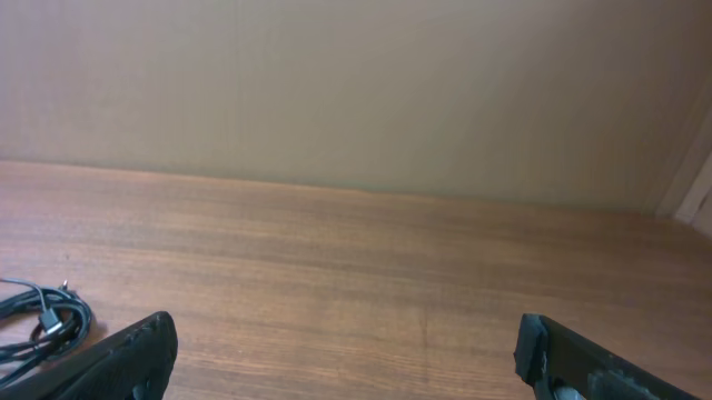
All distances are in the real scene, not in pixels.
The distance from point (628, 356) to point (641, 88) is 43.0 centimetres.
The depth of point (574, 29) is 52.2 centimetres.
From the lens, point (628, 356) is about 33.1 centimetres away.
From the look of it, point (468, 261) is 45.7 centimetres from the camera.
